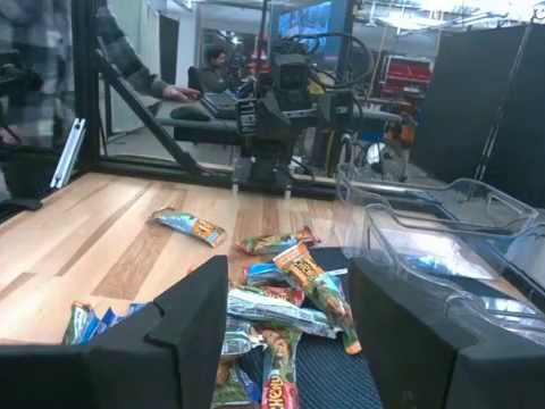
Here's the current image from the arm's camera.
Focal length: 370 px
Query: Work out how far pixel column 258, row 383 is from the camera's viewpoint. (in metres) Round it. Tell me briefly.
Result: Looks like 0.30m.
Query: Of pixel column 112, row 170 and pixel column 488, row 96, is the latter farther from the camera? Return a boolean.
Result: True
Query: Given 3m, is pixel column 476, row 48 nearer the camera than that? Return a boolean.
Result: False
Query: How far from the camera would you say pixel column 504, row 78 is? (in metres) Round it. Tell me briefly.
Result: Somewhere near 3.58m.
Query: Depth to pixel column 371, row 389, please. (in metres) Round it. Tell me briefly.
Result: That's 0.31m.
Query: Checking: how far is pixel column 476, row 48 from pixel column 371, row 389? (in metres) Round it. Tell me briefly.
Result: That's roughly 4.51m.
